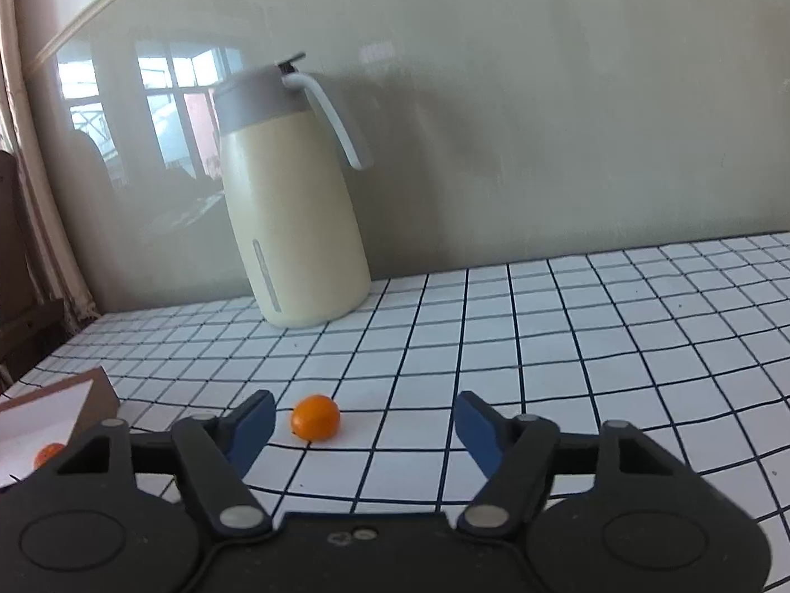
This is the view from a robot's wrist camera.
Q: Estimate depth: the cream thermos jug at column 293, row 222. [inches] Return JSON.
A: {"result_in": 15.6}
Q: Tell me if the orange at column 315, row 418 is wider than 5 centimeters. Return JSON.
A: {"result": false}
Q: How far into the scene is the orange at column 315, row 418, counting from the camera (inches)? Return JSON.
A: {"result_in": 10.3}
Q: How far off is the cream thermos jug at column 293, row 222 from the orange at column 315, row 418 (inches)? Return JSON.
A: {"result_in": 8.1}
